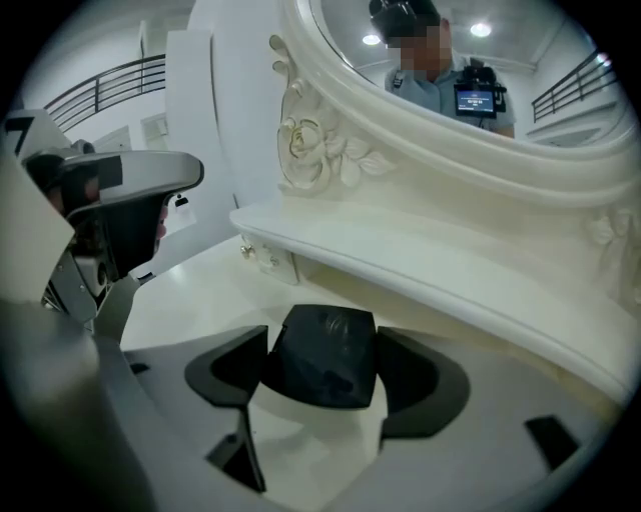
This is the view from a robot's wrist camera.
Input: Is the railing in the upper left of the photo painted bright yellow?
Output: No, the railing is dark, not bright yellow.
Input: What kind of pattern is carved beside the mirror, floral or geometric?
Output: Floral
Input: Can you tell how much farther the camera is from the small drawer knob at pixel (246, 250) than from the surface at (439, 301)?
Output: Approx. 15.7 centimetres.
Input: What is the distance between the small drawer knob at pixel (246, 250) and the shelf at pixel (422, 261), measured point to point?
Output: Approx. 22.9 centimetres.
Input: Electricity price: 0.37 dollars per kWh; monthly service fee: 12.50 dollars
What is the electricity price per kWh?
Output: 0.37 dollars per kWh
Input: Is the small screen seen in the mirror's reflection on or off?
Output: On
